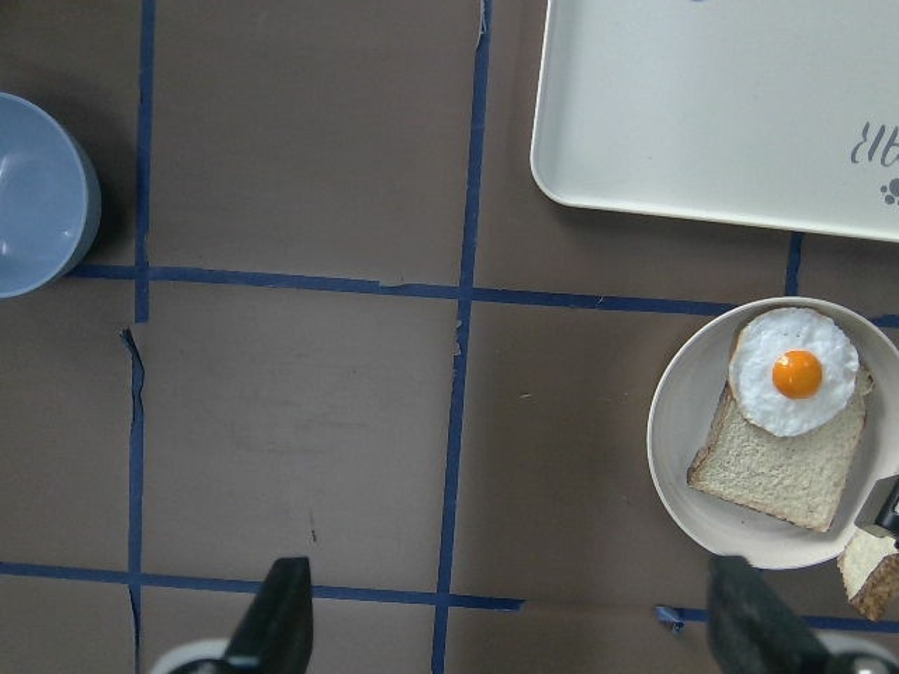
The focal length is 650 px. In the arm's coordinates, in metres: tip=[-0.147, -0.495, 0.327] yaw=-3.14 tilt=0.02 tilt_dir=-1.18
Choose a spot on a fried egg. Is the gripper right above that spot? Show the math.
Fried egg: at (794, 361)
Spot straight below the gripper: (473, 376)
Gap right in the image ≈ 0.222 m
Gap up in the image ≈ 0.014 m
Image right, in the arm's axes = (cos(yaw), sin(yaw)) = (cos(-3.14), sin(-3.14)) = (-1.000, -0.002)
Image up, in the arm's axes = (-sin(yaw), cos(yaw)) = (0.002, -1.000)
Move = gap right × image right + gap up × image up = 0.222 × (-1.000, -0.002) + 0.014 × (0.002, -1.000) = (-0.222, -0.014) m
Target = tip + move = (-0.147, -0.495) + (-0.222, -0.014) = (-0.369, -0.509) m
Length of the move = √((-0.222)² + (-0.014)²) = 0.222 m
Lined up (within 0.02 m)? 0.222 ≥ 0.02, so no
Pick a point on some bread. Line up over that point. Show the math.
Bread: at (868, 560)
Spot straight below the gripper: (473, 376)
Gap right in the image ≈ 0.215 m
Gap up in the image ≈ -0.084 m
Image right, in the arm's axes = (cos(yaw), sin(yaw)) = (cos(-3.14), sin(-3.14)) = (-1.000, -0.002)
Image up, in the arm's axes = (-sin(yaw), cos(yaw)) = (0.002, -1.000)
Move = gap right × image right + gap up × image up = 0.215 × (-1.000, -0.002) + (-0.084) × (0.002, -1.000) = (-0.215, 0.084) m
Target = tip + move = (-0.147, -0.495) + (-0.215, 0.084) = (-0.362, -0.411) m
Length of the move = √((-0.215)² + 0.084²) = 0.231 m
Lined up before the move (within 0.02 m)? 0.231 ≥ 0.02, so no
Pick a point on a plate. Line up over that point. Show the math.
Plate: at (725, 527)
Spot straight below the gripper: (473, 376)
Gap right in the image ≈ 0.188 m
Gap up in the image ≈ -0.114 m
Image right, in the arm's axes = (cos(yaw), sin(yaw)) = (cos(-3.14), sin(-3.14)) = (-1.000, -0.002)
Image up, in the arm's axes = (-sin(yaw), cos(yaw)) = (0.002, -1.000)
Move = gap right × image right + gap up × image up = 0.188 × (-1.000, -0.002) + (-0.114) × (0.002, -1.000) = (-0.188, 0.114) m
Target = tip + move = (-0.147, -0.495) + (-0.188, 0.114) = (-0.335, -0.381) m
Length of the move = √((-0.188)² + 0.114²) = 0.220 m
Lined up before the move (within 0.02 m)? 0.220 ≥ 0.02, so no
